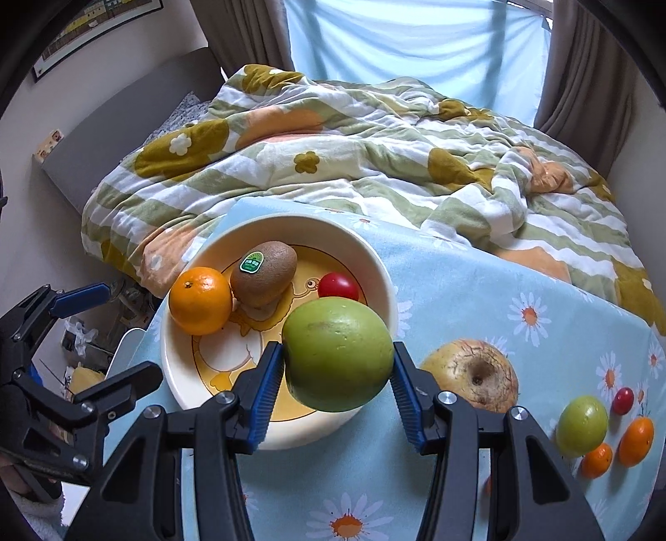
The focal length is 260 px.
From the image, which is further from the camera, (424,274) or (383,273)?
(424,274)

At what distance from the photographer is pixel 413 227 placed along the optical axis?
1.491 feet

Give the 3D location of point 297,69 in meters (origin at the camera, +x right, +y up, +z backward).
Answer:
(-0.195, 1.182, -1.028)

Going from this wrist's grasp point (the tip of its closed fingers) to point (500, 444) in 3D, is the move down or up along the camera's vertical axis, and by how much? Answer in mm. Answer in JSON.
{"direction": "down", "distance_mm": 18}

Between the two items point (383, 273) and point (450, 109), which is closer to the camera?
point (383, 273)

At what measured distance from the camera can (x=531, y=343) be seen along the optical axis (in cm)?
17.7

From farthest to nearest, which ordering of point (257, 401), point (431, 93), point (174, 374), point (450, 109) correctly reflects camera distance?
point (431, 93) → point (450, 109) → point (174, 374) → point (257, 401)

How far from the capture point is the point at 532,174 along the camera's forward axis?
1.597 ft

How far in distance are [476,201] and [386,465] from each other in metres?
0.444

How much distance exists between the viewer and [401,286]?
0.223 metres

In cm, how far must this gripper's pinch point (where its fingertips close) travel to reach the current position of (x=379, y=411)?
8.1

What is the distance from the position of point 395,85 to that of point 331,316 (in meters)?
1.143

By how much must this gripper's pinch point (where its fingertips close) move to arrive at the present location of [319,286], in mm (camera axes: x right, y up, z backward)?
(-12, 35, -73)

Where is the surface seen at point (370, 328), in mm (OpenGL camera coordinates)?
(15, -17, -100)

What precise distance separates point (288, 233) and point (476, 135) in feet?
2.572

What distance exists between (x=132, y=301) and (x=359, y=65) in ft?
5.273

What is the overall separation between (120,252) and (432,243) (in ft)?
2.861

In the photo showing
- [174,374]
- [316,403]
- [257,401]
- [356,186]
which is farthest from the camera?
[356,186]

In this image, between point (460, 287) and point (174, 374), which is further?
point (460, 287)

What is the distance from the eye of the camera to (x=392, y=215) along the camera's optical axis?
1.516ft

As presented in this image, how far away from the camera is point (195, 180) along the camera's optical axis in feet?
1.960

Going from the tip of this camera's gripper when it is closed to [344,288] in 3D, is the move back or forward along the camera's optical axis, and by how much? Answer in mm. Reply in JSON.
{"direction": "forward", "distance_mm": 64}

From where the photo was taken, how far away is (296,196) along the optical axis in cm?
57.9

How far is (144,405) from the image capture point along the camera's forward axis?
186mm

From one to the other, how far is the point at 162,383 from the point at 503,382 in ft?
0.926

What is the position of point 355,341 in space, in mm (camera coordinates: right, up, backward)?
(8, -21, -95)

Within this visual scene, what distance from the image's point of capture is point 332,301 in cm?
11.1
